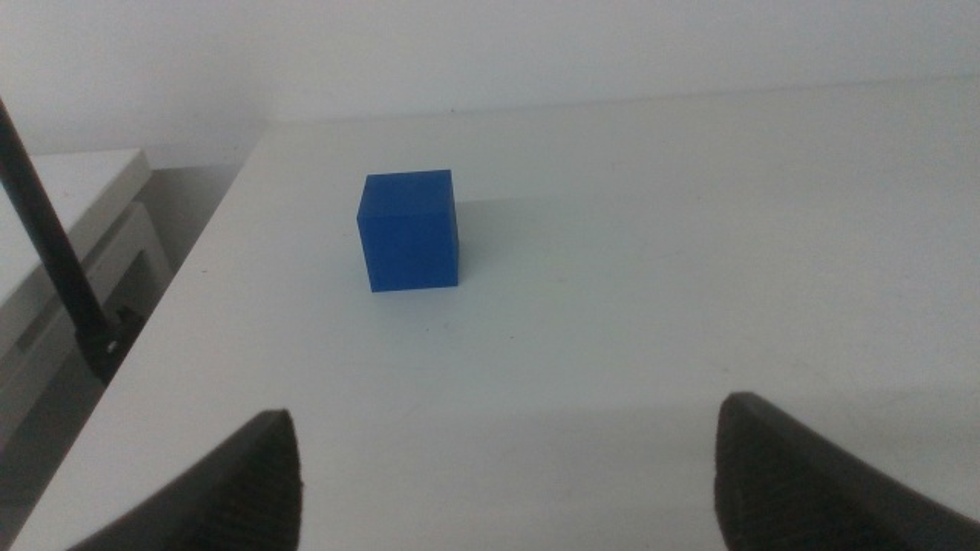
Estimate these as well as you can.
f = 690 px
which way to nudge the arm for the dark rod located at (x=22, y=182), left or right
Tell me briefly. To line up with the dark rod located at (x=22, y=182), the gripper must shift left.
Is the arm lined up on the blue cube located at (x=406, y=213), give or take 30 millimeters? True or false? false
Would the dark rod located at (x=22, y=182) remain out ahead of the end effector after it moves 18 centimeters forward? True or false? true
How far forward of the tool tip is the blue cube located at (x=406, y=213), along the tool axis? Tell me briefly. The axial distance from the jaws to the blue cube located at (x=406, y=213) is 25.6 centimeters.
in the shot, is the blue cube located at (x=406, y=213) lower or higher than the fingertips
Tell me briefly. In the shot, the blue cube located at (x=406, y=213) appears higher than the fingertips.
